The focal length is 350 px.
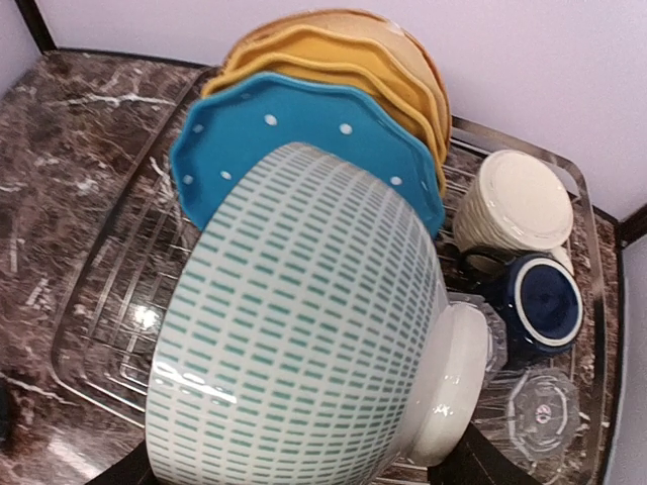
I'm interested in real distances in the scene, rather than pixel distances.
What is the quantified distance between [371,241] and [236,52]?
0.224 meters

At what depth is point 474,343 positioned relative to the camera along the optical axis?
75 mm

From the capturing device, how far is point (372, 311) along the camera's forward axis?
0.063m

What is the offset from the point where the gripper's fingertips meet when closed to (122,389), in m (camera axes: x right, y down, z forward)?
(-0.180, 0.085, 0.178)

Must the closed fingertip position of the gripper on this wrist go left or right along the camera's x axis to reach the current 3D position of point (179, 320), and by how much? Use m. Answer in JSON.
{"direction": "left", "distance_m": 0.022}

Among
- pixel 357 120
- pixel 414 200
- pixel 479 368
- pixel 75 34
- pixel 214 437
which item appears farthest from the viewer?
pixel 75 34

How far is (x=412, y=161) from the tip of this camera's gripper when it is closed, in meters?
0.159

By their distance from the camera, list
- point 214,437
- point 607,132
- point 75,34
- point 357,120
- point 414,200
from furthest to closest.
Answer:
point 75,34
point 607,132
point 414,200
point 357,120
point 214,437

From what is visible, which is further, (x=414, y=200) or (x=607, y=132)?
(x=607, y=132)

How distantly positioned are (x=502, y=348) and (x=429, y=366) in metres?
0.167

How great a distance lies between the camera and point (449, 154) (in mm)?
416

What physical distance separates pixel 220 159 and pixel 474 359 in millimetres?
215

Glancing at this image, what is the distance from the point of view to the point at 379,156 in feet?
0.681

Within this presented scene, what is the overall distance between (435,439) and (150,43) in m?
0.650

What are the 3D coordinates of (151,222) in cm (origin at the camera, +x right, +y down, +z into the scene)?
(-17.7, -2.3, 34.9)

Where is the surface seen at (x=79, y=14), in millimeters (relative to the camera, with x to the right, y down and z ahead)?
(-445, -434, 451)

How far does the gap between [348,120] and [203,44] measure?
0.406m

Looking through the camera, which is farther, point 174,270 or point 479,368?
point 174,270

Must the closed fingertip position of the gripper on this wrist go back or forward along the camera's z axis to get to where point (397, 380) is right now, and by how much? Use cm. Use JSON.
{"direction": "back", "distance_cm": 3.0}

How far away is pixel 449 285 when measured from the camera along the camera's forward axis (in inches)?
13.11

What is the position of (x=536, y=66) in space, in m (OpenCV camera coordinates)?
(0.258, -0.205, 0.308)

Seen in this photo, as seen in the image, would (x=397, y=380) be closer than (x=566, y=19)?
Yes

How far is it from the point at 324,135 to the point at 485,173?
6.05 inches

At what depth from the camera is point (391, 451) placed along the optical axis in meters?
0.068

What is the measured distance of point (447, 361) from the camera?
7.3 cm

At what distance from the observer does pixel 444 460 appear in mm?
75

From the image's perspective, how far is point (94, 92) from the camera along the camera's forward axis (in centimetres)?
44.2
